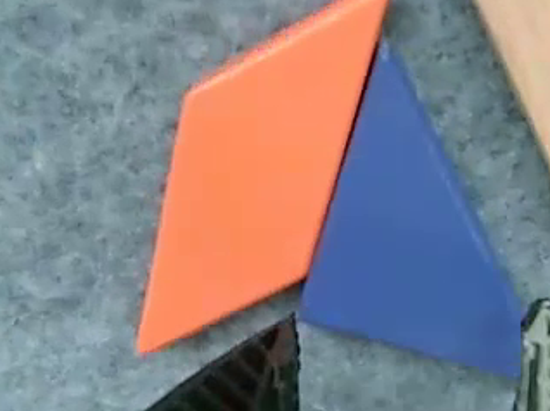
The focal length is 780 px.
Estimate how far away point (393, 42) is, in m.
0.121
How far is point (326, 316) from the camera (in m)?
0.130
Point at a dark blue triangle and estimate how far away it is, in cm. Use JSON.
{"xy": [407, 275], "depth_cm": 12.7}
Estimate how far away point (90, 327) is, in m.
0.143
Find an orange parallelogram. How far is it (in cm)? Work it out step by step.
Position in the image: (262, 137)
Endpoints: (176, 138), (332, 185)
Span in pixels = √((332 - 176)² + (185 - 138)²) = 163 px
Actual span ≈ 2.5 cm
Depth = focal length · actual span / span in pixels = 780 · 2.5 / 163 = 12.0 cm
